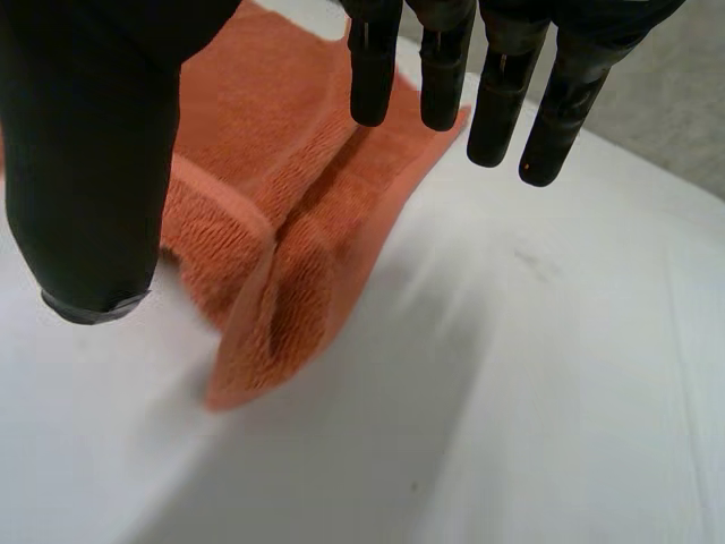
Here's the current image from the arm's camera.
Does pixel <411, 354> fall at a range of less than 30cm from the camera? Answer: yes
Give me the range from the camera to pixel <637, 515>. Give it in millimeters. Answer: It's roughly 186mm from the lens.
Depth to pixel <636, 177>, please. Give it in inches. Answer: I'd say 20.1in.
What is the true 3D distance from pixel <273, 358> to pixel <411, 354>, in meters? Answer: Estimated: 0.066m.
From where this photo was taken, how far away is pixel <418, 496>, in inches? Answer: Around 6.5in.
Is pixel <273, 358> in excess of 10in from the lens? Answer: no
